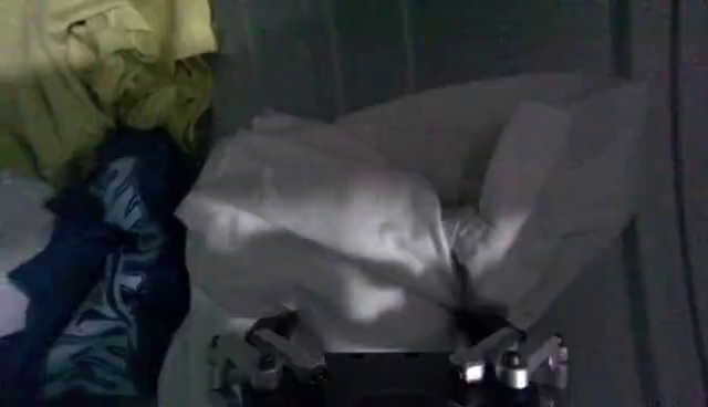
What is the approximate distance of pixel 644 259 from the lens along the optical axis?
0.670 ft

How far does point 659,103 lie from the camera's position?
202 mm

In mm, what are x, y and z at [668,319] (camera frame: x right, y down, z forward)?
(175, 63, 200)

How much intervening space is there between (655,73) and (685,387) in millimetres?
173

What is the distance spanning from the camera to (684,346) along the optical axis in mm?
197

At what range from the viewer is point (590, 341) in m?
0.21

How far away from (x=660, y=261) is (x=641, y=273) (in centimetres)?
1.2

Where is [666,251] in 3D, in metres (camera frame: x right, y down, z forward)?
(0.175, 0.026, 0.201)

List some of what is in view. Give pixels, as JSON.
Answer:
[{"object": "clothes", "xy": [333, 221]}]

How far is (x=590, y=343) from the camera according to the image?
21.1cm

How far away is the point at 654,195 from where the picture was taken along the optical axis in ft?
0.66

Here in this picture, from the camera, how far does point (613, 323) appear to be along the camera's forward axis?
208mm

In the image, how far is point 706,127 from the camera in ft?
0.64

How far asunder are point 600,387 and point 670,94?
0.17 m

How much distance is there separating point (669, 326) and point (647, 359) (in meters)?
0.02
